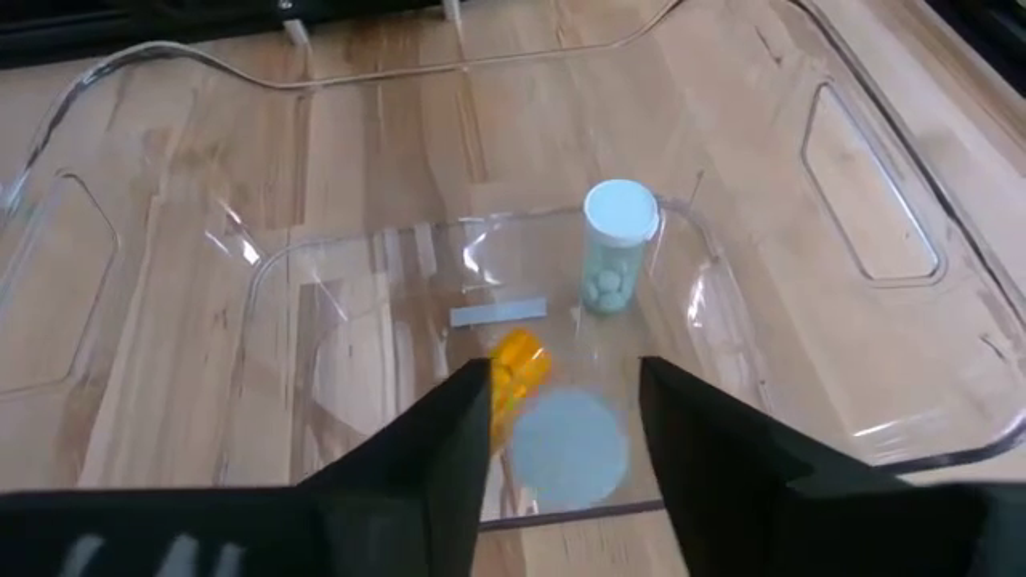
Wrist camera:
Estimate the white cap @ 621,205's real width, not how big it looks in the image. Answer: That'd be about 2.5 centimeters.
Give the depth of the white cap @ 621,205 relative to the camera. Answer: I'd estimate 17.8 centimeters.
